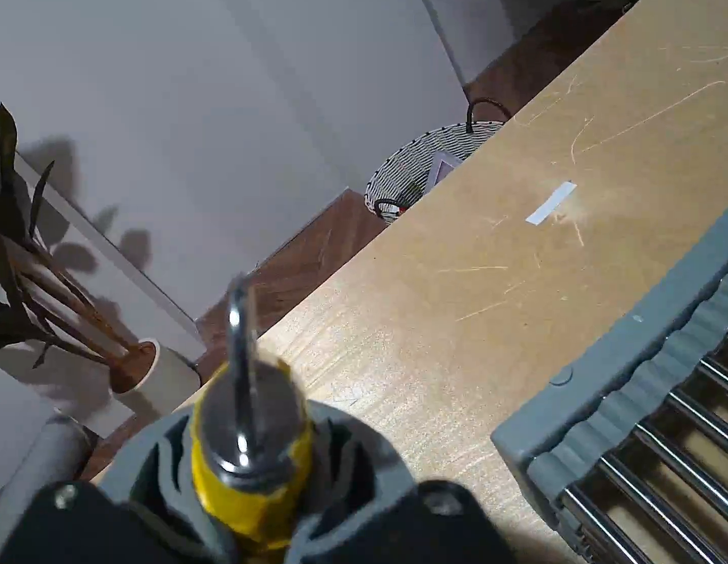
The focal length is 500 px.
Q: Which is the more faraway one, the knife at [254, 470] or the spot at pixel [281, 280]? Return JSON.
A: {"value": "spot at pixel [281, 280]"}
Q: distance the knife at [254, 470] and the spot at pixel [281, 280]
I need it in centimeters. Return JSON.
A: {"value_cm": 170.1}
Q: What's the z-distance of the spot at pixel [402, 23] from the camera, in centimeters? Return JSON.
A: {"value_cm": 156.5}
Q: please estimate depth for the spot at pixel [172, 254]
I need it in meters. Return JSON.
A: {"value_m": 1.673}
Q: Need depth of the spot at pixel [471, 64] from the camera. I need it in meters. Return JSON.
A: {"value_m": 1.995}
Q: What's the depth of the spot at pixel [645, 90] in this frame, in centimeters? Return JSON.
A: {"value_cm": 39.9}
